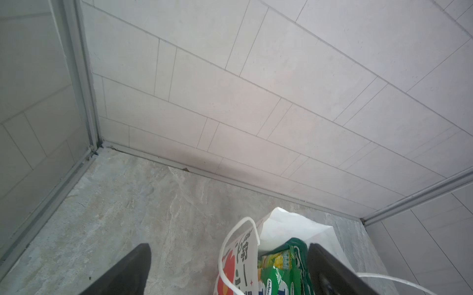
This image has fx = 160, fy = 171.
1. Q: lateral offset of the white paper bag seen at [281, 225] from the end effector's fingertips. In centimeters, please.
right by 9.9 centimetres
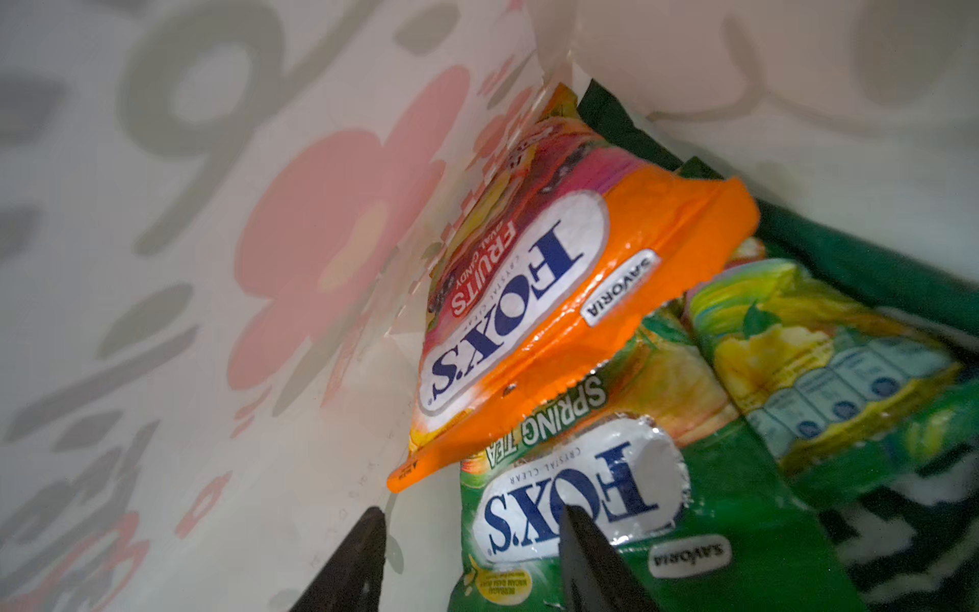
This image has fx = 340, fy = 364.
2. Q: lateral offset of the large dark green crisp bag seen at [644, 449] from the end effector's fingertips. In centimeters, please.
right by 6.0 centimetres
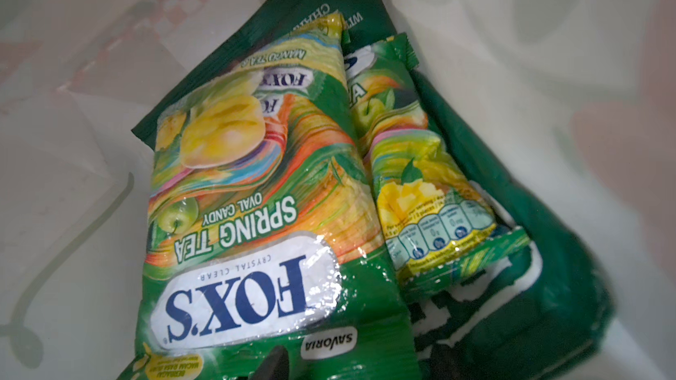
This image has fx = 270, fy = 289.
3. Q: lateral offset of the larger packet seen at [267, 268] from the end effector's fingertips. In centimeters, please.
left by 3.8 centimetres
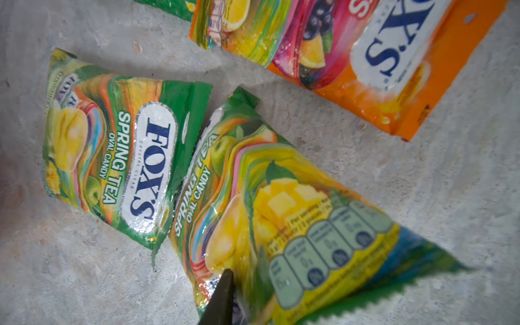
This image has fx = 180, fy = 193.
4. Q: lateral offset of the green packet seen at [123, 123] from the end effector's fingertips. In centimeters, please.
left by 10.0 centimetres
